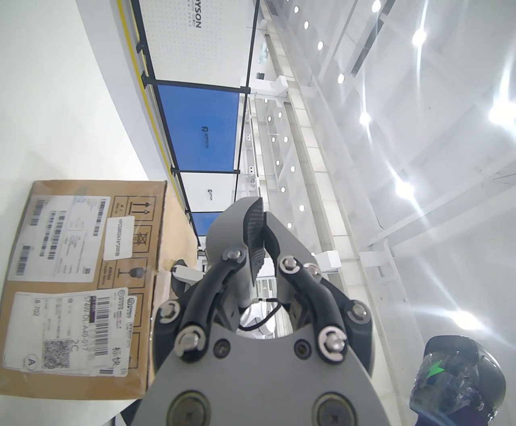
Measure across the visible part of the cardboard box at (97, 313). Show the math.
Actual size ≈ 22.7 cm
Edge pixels: (96, 398), (100, 180)
Size in the image = sqrt((100 - 96)^2 + (398 - 180)^2) = 218 px
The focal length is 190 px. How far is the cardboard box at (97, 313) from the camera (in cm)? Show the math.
Depth = focal length * actual size / size in the image = 190 * 22.7 / 218 = 19.8 cm
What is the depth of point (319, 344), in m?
0.06
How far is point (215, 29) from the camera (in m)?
1.68
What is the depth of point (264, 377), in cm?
5.3
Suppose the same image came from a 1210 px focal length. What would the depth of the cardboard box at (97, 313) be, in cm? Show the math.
Depth = focal length * actual size / size in the image = 1210 * 22.7 / 218 = 126.0 cm
